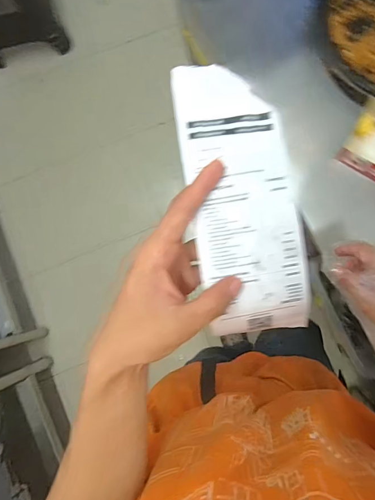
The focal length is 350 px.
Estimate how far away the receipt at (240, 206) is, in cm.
27.1
